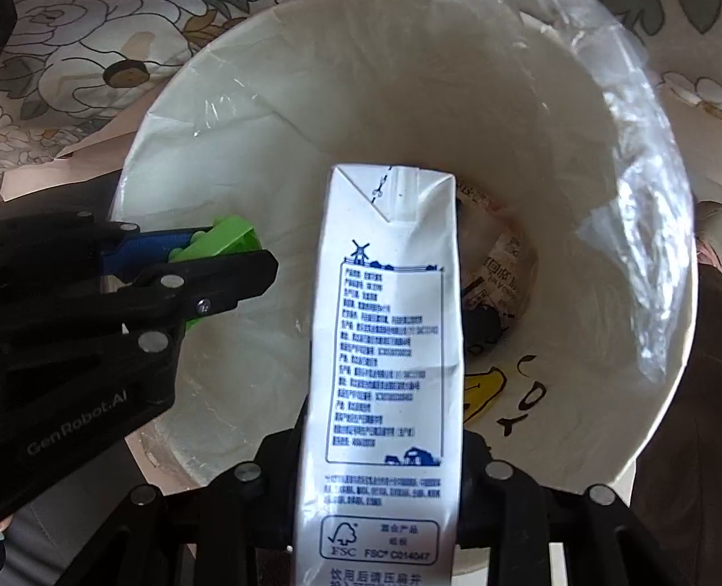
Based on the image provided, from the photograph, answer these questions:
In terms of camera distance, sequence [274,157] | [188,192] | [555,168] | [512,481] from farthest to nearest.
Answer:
[274,157] → [188,192] → [555,168] → [512,481]

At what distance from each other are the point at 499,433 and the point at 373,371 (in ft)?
0.477

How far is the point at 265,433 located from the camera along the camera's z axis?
0.630ft

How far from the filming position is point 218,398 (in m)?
0.189

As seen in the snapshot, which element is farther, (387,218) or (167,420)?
(167,420)

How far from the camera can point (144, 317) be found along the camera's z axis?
0.072 meters

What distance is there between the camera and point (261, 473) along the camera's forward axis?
0.073m

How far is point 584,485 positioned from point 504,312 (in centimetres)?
24.2

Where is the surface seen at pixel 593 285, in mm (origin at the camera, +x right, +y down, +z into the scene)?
(110, -5, 141)

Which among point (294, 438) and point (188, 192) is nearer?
point (294, 438)

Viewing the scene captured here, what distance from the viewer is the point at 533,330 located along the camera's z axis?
0.770ft

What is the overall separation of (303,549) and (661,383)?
0.109 meters

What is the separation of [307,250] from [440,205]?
0.793 ft

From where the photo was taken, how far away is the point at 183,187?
17.5 centimetres

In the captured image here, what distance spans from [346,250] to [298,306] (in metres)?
0.213

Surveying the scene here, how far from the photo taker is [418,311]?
8.3cm

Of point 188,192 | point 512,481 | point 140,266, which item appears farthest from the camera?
point 188,192

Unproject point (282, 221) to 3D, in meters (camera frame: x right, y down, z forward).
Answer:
(-0.063, -0.058, 0.274)

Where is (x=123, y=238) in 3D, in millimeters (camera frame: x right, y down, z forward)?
(-84, -21, 104)

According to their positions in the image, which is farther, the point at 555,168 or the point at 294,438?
the point at 555,168

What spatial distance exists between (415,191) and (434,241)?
0.016m

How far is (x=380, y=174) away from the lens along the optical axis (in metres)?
0.095

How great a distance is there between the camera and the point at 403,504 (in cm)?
6.6
